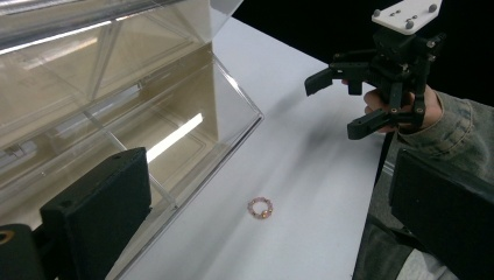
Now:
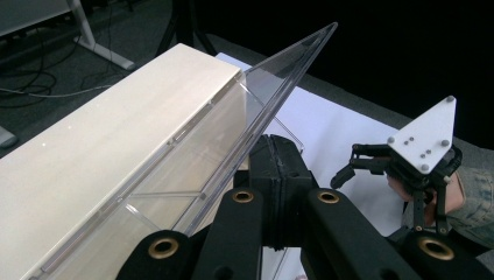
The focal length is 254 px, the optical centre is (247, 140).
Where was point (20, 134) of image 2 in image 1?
out of view
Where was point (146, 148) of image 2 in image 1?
out of view
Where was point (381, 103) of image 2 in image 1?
hidden
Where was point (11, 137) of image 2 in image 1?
out of view
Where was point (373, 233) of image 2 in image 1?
on the gripper
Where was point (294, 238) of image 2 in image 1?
on the gripper
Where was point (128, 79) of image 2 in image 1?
out of view
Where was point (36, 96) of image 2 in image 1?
out of view
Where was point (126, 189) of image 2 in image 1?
out of view
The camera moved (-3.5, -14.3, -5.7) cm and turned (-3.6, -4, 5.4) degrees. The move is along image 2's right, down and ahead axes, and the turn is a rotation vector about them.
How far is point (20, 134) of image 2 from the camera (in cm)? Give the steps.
Match in image 1: out of view, so can't triangulate
Depth by eye ≈ 126.1 cm
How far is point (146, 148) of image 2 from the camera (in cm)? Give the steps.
Match in image 1: out of view, so can't triangulate
Depth by eye ≈ 15.0 cm
